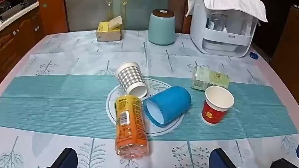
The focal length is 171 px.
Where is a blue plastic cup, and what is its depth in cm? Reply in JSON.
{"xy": [167, 107], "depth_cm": 35.9}
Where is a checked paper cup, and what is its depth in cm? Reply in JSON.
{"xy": [131, 79], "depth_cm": 41.6}
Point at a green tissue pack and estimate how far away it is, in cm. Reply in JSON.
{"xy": [212, 78], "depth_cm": 43.7}
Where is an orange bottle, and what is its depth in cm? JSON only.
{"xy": [130, 126], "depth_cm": 31.4}
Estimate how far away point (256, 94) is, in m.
0.483
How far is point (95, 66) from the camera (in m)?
0.546
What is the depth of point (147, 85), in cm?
48.6
